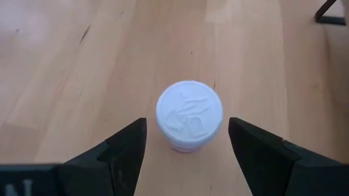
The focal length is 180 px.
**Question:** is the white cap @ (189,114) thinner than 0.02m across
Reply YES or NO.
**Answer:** NO

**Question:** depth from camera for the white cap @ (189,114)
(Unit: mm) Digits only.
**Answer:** 96

